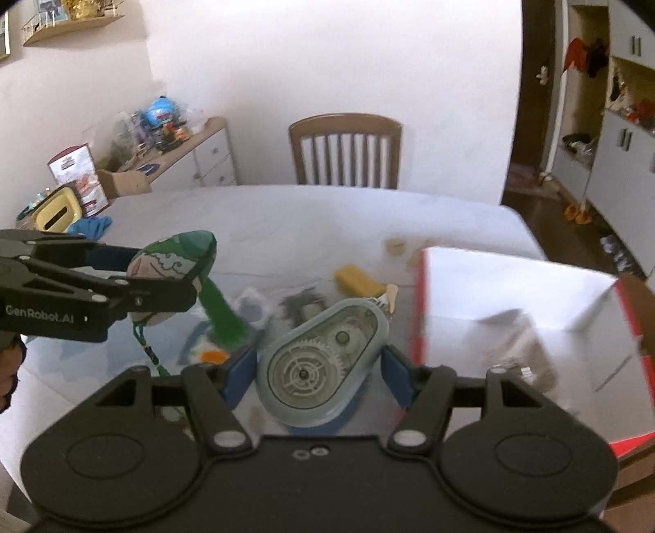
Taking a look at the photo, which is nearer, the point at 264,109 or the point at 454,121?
the point at 454,121

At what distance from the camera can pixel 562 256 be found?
5.087ft

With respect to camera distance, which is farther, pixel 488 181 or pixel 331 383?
pixel 488 181

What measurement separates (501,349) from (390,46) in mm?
1150

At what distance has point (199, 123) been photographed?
1135 millimetres

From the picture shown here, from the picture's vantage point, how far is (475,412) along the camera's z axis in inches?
10.86

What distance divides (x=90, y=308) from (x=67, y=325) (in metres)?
0.013

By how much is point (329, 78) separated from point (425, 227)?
0.888 meters

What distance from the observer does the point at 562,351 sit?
12.15 inches

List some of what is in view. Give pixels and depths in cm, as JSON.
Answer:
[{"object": "red box", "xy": [511, 311], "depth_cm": 33.8}]

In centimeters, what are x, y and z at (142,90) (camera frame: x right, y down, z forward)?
(-82.0, -87.1, 101.1)

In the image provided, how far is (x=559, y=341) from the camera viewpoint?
0.320m

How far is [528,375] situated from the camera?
10.09 inches

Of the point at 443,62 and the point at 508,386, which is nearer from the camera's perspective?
the point at 508,386

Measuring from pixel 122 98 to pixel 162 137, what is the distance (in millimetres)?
288

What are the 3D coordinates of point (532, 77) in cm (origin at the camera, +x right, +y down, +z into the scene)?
(193.1, -186.2, 181.0)

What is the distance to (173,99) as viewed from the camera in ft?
3.753

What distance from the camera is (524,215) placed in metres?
1.893
